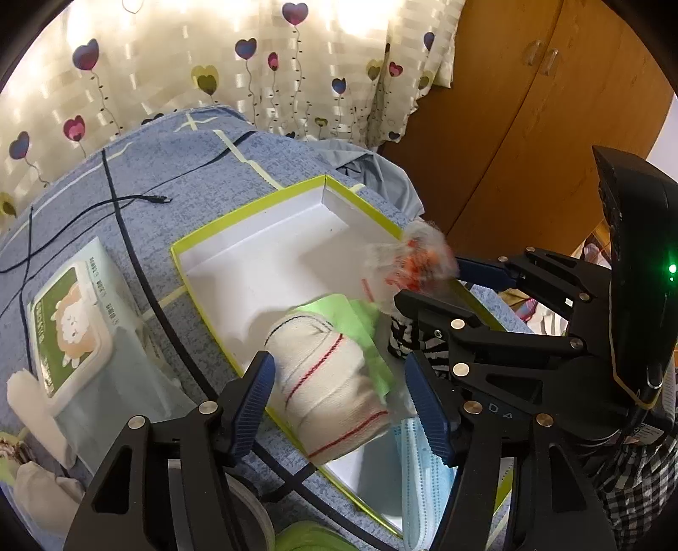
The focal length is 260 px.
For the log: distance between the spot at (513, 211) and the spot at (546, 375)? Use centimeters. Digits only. 82.8
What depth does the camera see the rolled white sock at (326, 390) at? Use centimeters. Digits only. 10.7
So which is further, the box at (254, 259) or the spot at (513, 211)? spot at (513, 211)
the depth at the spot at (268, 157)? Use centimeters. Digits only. 27.6
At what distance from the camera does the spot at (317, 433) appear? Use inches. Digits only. 4.0
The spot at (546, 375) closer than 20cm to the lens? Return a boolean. True
